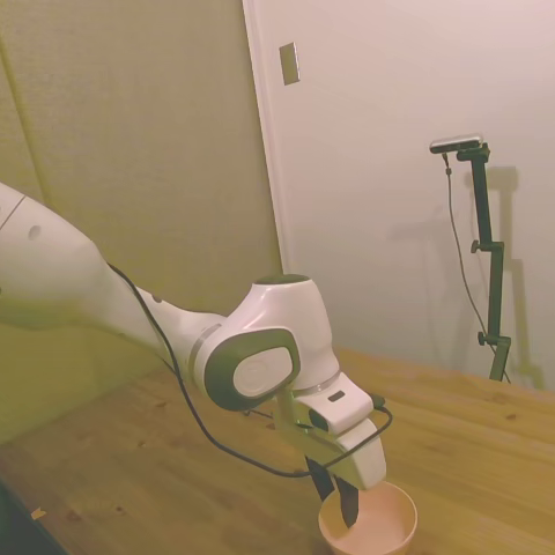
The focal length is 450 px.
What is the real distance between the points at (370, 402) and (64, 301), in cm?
33.7
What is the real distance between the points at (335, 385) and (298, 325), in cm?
9.3
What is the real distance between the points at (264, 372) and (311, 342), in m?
0.071
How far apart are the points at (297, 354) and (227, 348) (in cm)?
8.3
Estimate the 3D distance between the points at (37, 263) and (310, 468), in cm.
44.6
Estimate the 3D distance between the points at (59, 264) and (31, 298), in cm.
3.4
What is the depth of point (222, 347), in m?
0.469
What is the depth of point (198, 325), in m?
0.538
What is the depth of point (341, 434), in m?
0.510
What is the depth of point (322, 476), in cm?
63.0
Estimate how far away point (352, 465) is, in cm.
51.9
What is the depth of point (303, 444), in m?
0.609
